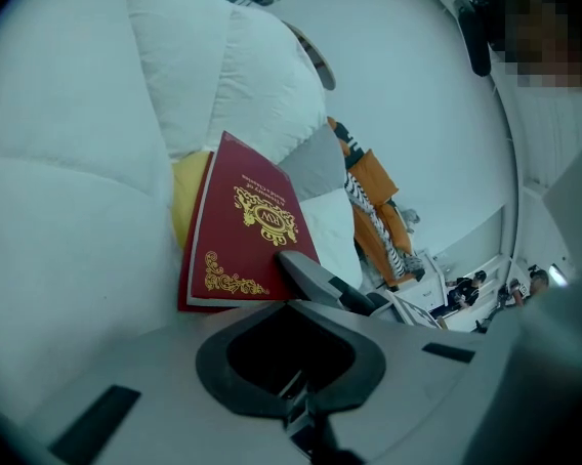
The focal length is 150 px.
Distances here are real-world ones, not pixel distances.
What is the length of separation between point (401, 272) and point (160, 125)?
5.970 ft

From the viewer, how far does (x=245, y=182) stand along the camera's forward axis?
18.0 cm

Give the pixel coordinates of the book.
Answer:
(247,230)

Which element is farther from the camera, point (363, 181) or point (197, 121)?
point (363, 181)

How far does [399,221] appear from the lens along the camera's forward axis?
1.302 m

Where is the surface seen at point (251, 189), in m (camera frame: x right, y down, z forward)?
(-0.049, -0.052, 0.183)

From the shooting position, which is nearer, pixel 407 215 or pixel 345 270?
pixel 345 270

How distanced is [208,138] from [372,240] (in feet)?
4.222

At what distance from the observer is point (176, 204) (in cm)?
15.4

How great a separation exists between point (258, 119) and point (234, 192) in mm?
265

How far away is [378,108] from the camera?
1.136 metres

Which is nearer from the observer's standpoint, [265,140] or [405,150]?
[265,140]

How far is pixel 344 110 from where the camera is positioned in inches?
47.96

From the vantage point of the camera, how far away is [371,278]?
1664 mm

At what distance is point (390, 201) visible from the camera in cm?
159.9

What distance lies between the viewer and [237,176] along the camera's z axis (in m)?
0.174

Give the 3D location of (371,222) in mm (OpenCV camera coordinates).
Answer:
(625, -71, 1128)

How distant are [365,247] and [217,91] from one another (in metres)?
1.392
